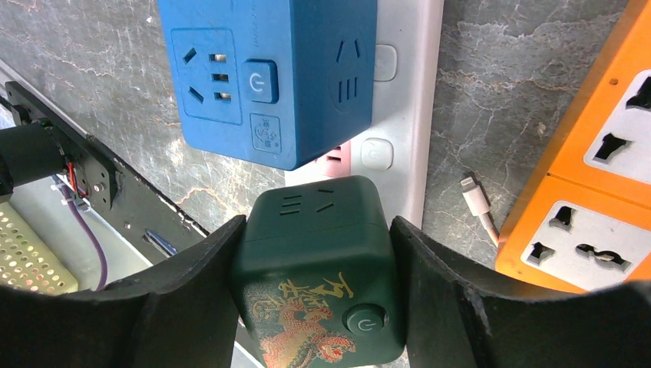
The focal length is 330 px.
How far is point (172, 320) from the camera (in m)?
0.071
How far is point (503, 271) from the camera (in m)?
0.151
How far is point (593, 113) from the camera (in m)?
0.112
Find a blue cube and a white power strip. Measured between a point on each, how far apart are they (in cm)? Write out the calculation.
Blue cube: at (269, 76), depth ≈ 9.9 cm
White power strip: at (407, 116), depth ≈ 14.5 cm
Difference in the image plane ≈ 5.3 cm
Depth difference = 14.5 − 9.9 = 4.6 cm
Distance = √(difference in the image plane² + depth difference²) = √(5.3² + 4.6²) = 7.0 cm
